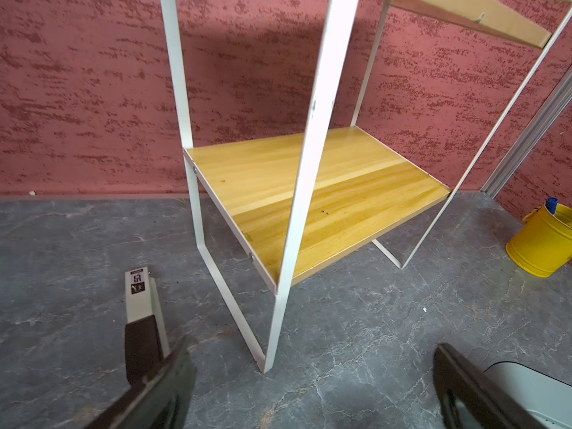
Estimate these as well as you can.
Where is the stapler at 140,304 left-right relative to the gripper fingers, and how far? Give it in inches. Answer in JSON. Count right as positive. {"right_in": -7.2}
